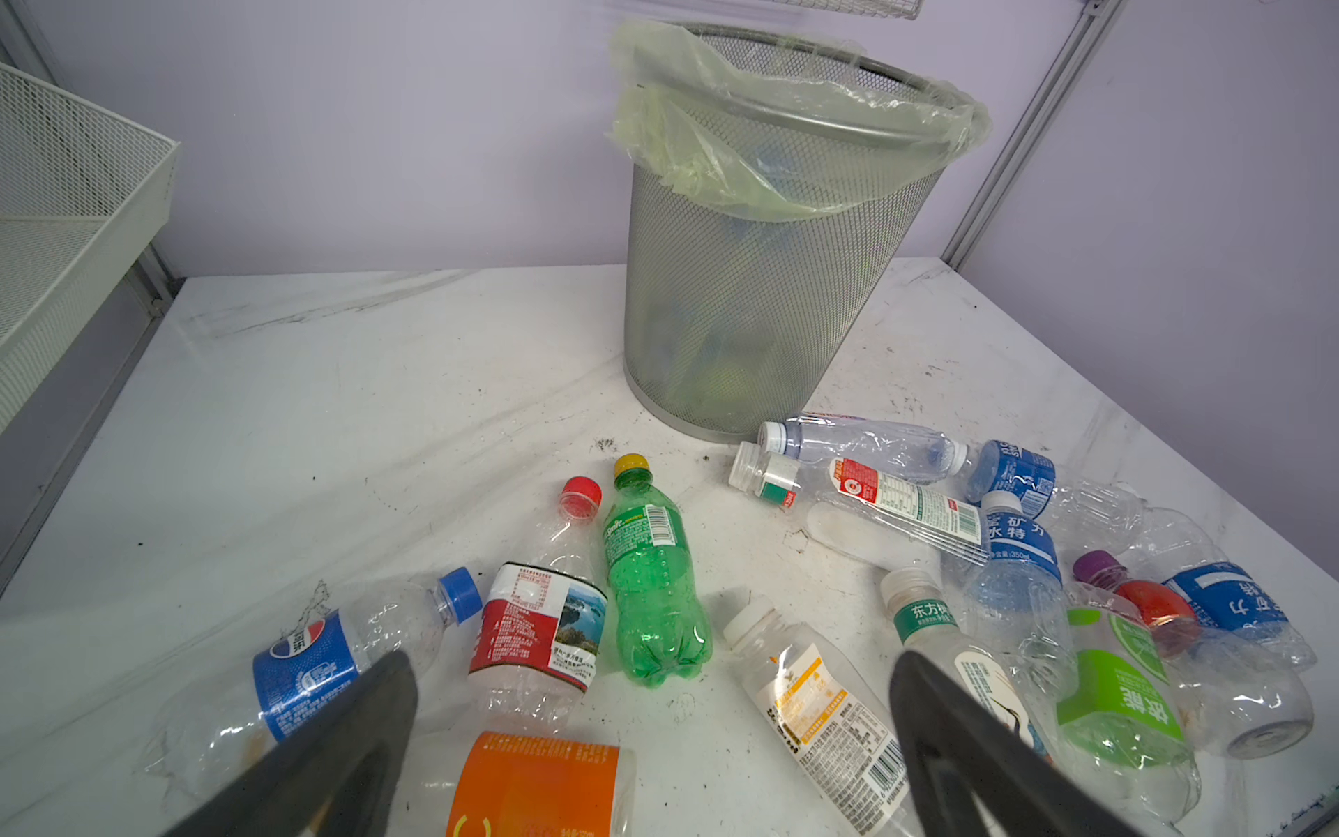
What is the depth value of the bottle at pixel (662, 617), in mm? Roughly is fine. 297 mm
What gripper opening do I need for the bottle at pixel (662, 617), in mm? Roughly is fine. 57 mm
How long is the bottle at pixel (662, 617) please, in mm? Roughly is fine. 158 mm
